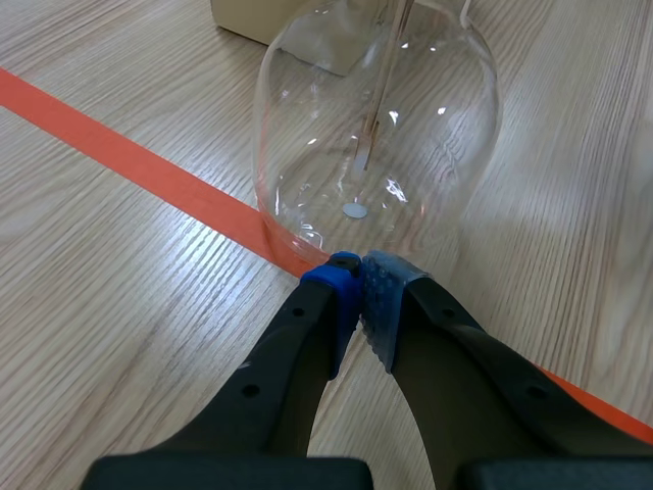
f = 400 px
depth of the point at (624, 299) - 0.190 m
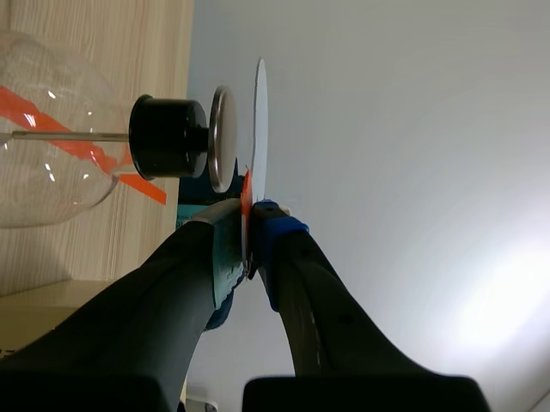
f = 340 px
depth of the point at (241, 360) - 1.845 m
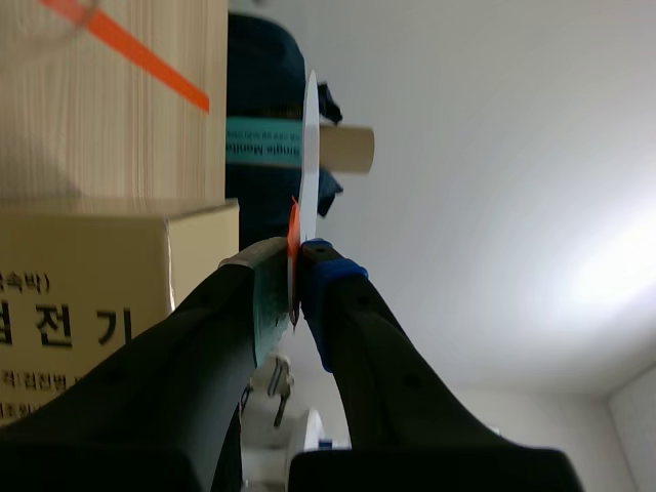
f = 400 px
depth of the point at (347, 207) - 1.385 m
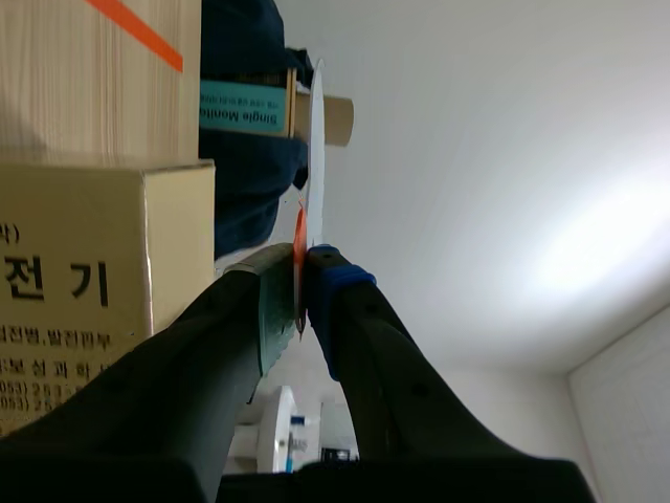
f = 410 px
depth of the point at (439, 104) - 1.106 m
